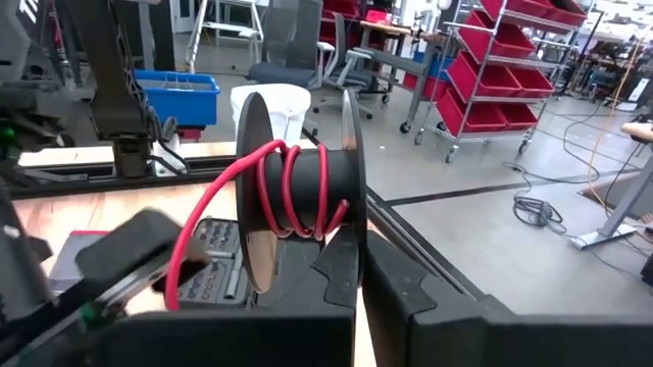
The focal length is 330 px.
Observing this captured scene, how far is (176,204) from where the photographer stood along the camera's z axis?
21.15 inches

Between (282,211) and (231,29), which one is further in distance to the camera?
(231,29)

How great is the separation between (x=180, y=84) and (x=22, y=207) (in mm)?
1640

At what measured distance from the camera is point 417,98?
3.373 meters

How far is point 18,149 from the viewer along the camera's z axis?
208 mm

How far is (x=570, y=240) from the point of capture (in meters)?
2.142

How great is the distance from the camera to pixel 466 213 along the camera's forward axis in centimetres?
224.8

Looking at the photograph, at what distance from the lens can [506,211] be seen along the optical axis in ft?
7.730

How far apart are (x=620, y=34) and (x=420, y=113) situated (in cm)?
357.9

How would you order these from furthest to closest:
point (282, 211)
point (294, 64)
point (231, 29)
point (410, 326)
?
point (231, 29) > point (294, 64) > point (282, 211) > point (410, 326)

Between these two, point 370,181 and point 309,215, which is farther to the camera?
point 370,181

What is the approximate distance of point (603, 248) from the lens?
6.983 ft

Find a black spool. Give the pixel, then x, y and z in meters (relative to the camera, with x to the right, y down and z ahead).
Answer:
(297, 190), at (-0.011, 0.002, 0.120)

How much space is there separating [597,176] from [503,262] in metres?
2.239

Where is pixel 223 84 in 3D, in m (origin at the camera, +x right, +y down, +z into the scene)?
(-1.225, -1.192, 3.877)

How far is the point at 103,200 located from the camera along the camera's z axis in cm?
51.7

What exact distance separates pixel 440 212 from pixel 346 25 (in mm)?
2510

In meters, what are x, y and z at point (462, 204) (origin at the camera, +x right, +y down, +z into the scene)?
(0.952, 0.133, 2.341)
